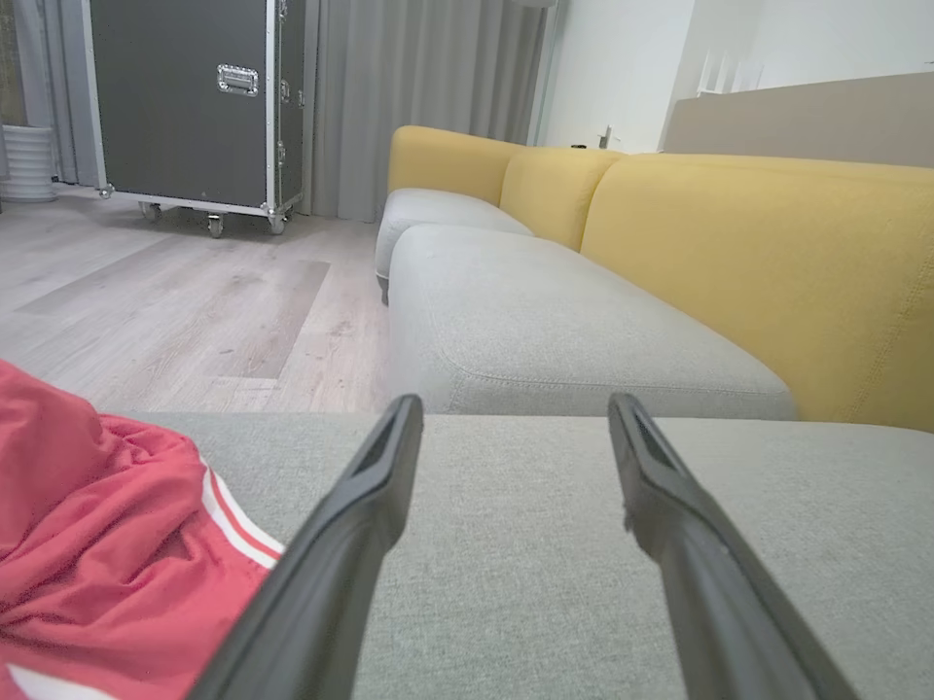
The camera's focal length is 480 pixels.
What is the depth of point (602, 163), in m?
1.59
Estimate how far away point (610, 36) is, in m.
2.19
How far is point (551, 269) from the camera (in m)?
1.03
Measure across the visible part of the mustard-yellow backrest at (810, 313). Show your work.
Real size ≈ 42.7 cm
Opposite edges: (797, 409), (831, 162)
Size in the image = √((831 − 797)² + (409 − 162)²) = 249 px
